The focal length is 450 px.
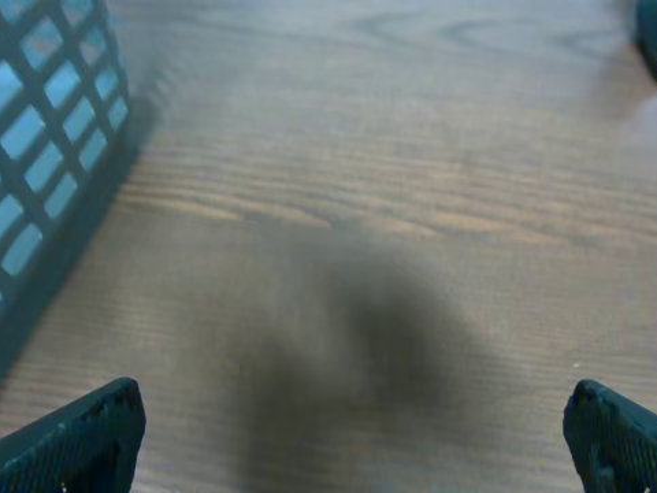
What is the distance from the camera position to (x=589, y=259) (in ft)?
0.937

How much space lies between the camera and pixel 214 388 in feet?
0.798

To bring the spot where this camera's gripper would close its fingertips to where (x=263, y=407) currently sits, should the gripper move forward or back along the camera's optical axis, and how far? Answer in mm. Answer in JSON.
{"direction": "forward", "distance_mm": 142}

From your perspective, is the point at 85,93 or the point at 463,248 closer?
the point at 85,93

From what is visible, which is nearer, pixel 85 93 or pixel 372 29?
pixel 85 93

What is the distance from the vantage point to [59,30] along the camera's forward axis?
22.8 cm

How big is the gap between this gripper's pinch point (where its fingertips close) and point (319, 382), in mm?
154

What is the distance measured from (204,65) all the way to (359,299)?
0.272m

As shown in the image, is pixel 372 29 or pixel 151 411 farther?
pixel 372 29

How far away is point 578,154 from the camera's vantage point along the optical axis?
341 millimetres

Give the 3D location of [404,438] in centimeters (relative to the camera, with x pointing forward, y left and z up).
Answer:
(22.6, -3.9, -9.9)

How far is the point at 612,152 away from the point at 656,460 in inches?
13.60

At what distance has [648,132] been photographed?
0.356 m

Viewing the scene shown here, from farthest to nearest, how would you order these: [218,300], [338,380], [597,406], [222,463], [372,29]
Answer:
1. [372,29]
2. [218,300]
3. [338,380]
4. [222,463]
5. [597,406]

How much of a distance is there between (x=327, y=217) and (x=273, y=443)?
0.147 m

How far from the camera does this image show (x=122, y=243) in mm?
298

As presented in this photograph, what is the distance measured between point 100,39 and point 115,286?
0.478 feet

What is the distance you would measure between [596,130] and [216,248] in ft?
1.043

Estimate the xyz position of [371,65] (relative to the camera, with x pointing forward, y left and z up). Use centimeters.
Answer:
(40.7, -4.0, 16.7)

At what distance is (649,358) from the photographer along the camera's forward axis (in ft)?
0.813

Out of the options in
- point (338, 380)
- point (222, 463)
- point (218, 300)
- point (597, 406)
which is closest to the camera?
point (597, 406)

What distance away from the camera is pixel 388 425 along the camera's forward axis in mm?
231

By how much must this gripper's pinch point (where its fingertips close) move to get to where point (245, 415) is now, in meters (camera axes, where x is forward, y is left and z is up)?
(0.140, 0.048, -0.055)

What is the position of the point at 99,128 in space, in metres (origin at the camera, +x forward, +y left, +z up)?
(0.275, 0.138, 0.072)

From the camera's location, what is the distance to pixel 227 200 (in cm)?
31.7

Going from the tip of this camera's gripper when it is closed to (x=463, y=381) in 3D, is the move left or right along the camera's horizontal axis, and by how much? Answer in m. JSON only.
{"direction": "right", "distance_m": 0.070}

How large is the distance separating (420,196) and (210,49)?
0.252m
